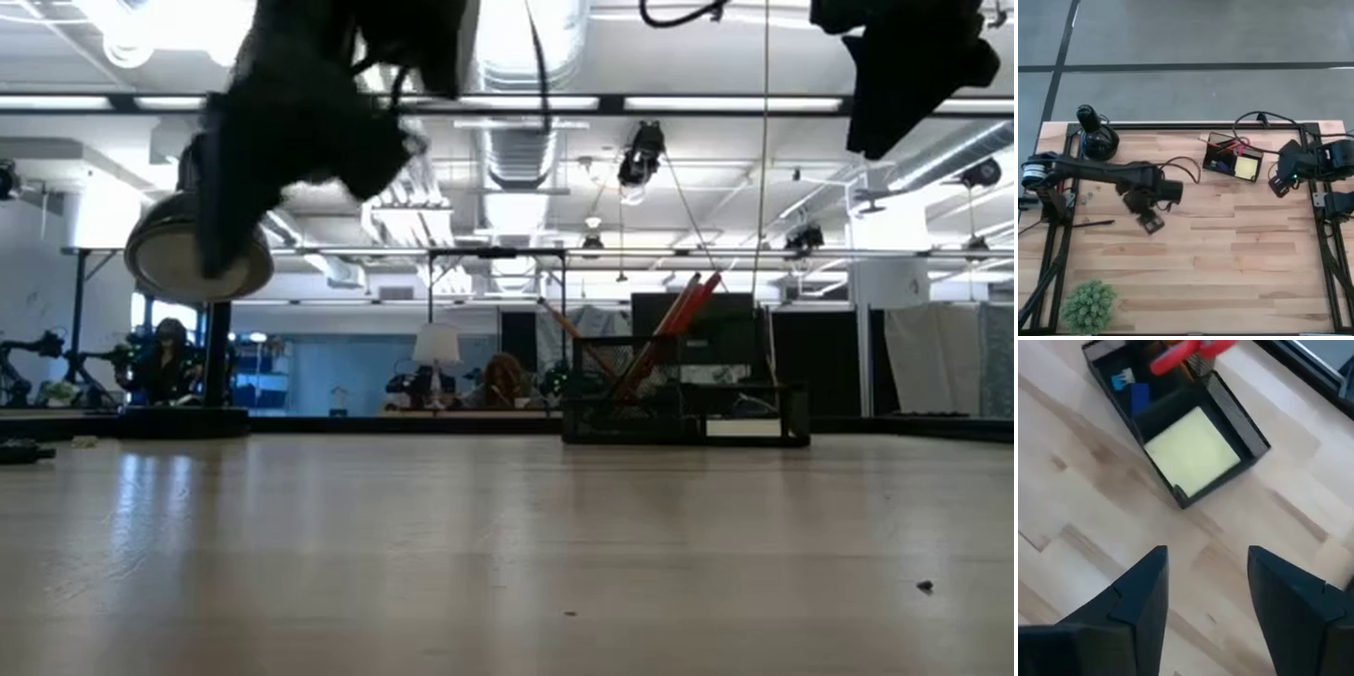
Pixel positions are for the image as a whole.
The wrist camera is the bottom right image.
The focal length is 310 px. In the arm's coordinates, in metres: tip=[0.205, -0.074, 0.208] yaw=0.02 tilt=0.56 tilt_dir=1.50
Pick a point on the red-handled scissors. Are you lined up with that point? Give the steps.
Red-handled scissors: pixel (1187, 354)
Going straight down, the gripper lands at: (1184, 563)
Gap right in the picture ≈ -0.006 m
Gap up in the picture ≈ 0.145 m
Picture right, in the arm's axes = (cos(yaw), sin(yaw)) = (cos(0.02), sin(0.02)) = (1.000, 0.020)
Picture up, in the arm's axes = (-sin(yaw), cos(yaw)) = (-0.020, 1.000)
Move = gap right * picture right + gap up * picture up = -0.006 * (1.000, 0.020) + 0.145 * (-0.020, 1.000) = (-0.009, 0.145) m
New position = tip + move = (0.205, -0.074) + (-0.009, 0.145) = (0.196, 0.071) m
Length of the move = sqrt((-0.009)^2 + 0.145^2) = 0.145 m
Lined up (within 0.02 m)? 0.145 >= 0.02, so no
